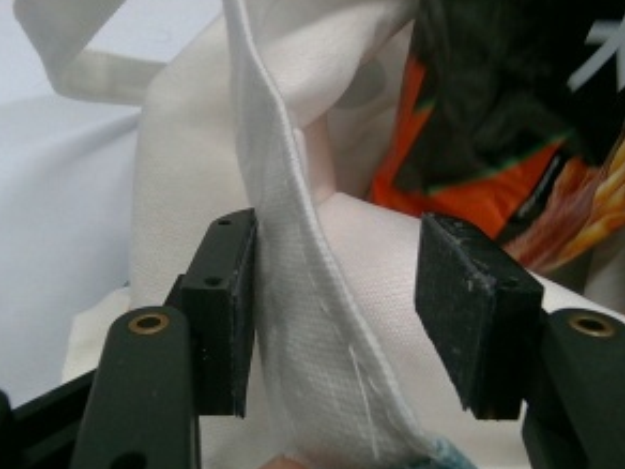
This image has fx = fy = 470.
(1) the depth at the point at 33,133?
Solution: I'd estimate 0.221 metres.
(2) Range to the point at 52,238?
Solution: 0.190 metres or so.
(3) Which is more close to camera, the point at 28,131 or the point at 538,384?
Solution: Pretty sure it's the point at 538,384.
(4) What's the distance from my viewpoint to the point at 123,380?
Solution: Around 0.060 metres.
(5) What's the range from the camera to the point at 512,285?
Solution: It's roughly 0.075 metres from the lens.
